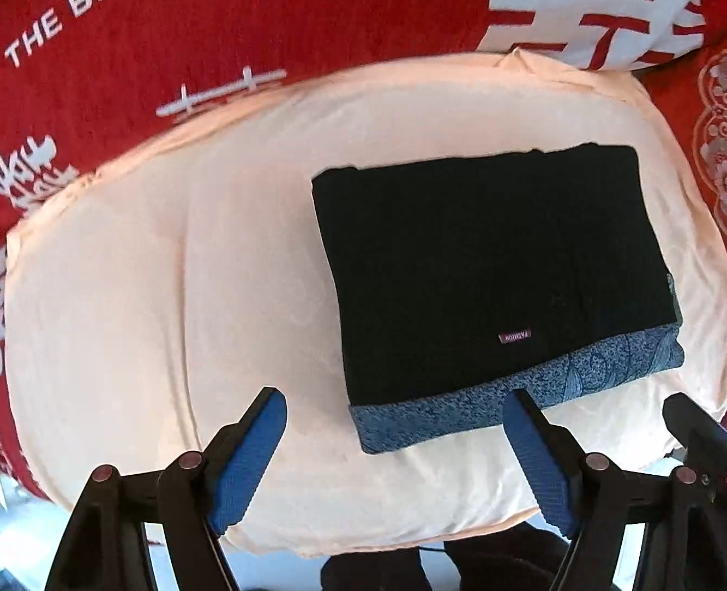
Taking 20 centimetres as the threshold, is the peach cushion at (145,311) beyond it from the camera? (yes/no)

yes

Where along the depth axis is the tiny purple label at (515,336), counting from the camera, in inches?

8.3 inches

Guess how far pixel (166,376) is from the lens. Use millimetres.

317 millimetres

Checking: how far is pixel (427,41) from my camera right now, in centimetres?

29.2 centimetres

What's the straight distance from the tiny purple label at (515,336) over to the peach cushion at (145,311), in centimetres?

37.5 centimetres

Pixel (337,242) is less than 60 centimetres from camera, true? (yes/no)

yes

